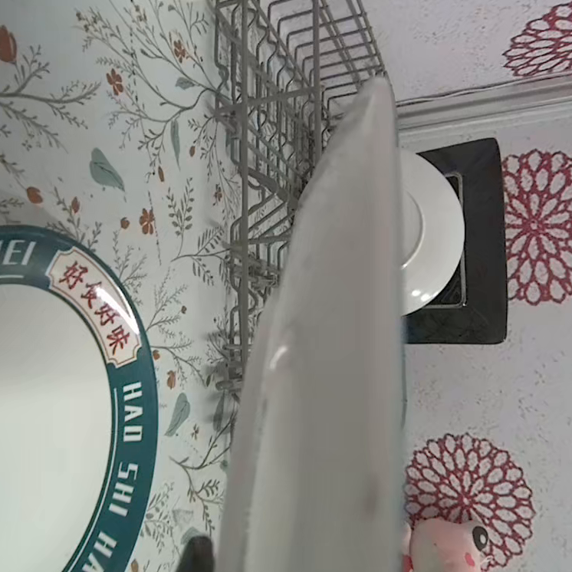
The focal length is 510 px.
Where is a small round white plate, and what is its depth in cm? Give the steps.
Pixel: (431, 204)
Endpoints: (431, 164), (433, 298)
Span in the image = √((433 - 431)² + (298 - 164)²) = 134 px
True span ≈ 13.2 cm
Depth = focal length · true span / span in the image = 510 · 13.2 / 134 = 50.2 cm
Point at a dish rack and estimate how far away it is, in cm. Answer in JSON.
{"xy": [303, 34], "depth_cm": 56.5}
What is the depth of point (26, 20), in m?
0.234
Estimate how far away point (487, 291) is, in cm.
53.6
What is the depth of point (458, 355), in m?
0.736
